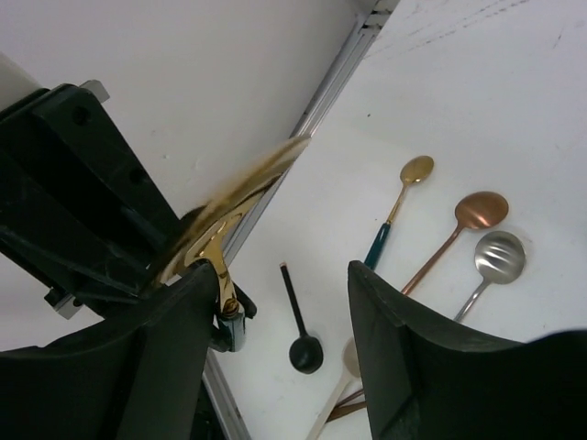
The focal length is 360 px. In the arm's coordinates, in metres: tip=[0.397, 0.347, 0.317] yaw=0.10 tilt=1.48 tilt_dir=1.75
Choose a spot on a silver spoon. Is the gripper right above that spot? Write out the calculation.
Silver spoon: pixel (500, 256)
Going straight down, the gripper lands at: (500, 367)
Error right in the image: about 0.034 m
Error up in the image: about 0.092 m
Image right, in the arm's axes = (cos(yaw), sin(yaw)) = (cos(0.10), sin(0.10)) = (0.995, 0.100)
Image up, in the arm's axes = (-sin(yaw), cos(yaw)) = (-0.100, 0.995)
Move = error right * image right + error up * image up = 0.034 * (0.995, 0.100) + 0.092 * (-0.100, 0.995) = (0.025, 0.095) m
Target = tip + move = (0.397, 0.347) + (0.025, 0.095) = (0.422, 0.442) m
Length of the move = sqrt(0.025^2 + 0.095^2) = 0.098 m
Lined up (within 0.02 m)? 0.098 >= 0.02, so no
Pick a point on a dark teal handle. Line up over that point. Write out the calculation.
Dark teal handle: pixel (376, 249)
Going straight down, the gripper lands at: (500, 367)
Error right in the image: about -0.097 m
Error up in the image: about 0.151 m
Image right, in the arm's axes = (cos(yaw), sin(yaw)) = (cos(0.10), sin(0.10)) = (0.995, 0.100)
Image up, in the arm's axes = (-sin(yaw), cos(yaw)) = (-0.100, 0.995)
Move = error right * image right + error up * image up = -0.097 * (0.995, 0.100) + 0.151 * (-0.100, 0.995) = (-0.112, 0.141) m
Target = tip + move = (0.397, 0.347) + (-0.112, 0.141) = (0.285, 0.488) m
Length of the move = sqrt((-0.112)^2 + 0.141^2) = 0.180 m
Lined up before moving (within 0.02 m)? 0.180 >= 0.02, so no
